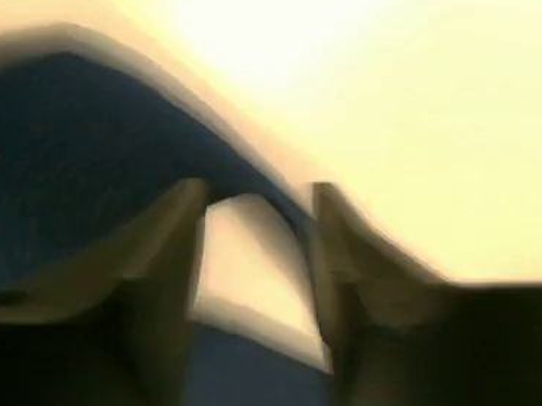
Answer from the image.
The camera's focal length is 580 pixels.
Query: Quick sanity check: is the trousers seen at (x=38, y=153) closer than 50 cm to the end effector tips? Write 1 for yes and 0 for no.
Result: 1
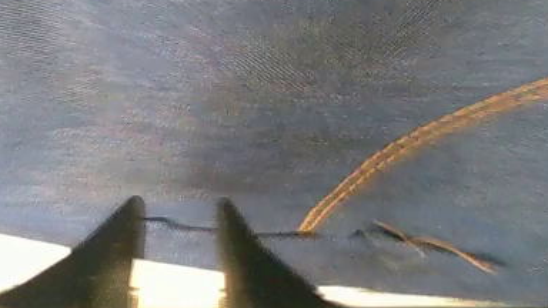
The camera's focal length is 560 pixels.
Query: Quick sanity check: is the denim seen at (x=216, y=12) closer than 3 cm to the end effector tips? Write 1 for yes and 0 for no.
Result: 0
